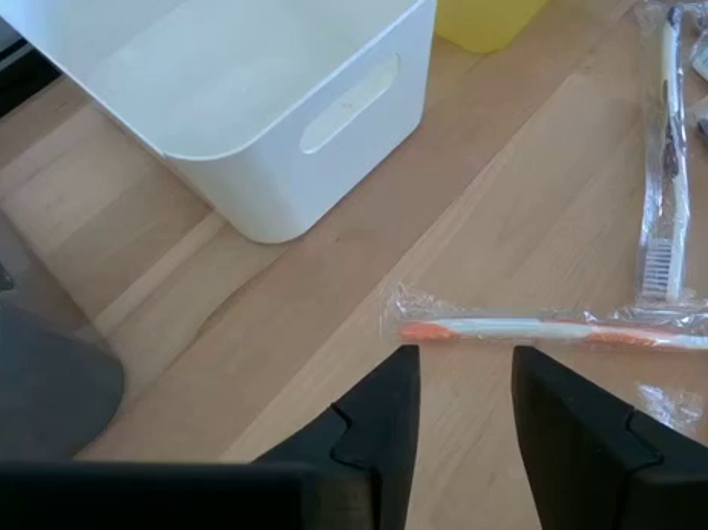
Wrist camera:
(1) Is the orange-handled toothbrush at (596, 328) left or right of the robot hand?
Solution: right
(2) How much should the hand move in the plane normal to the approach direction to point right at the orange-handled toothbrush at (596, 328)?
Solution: 0.067 meters right and 0.038 meters down
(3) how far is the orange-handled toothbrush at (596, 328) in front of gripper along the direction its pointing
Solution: 0.099 meters
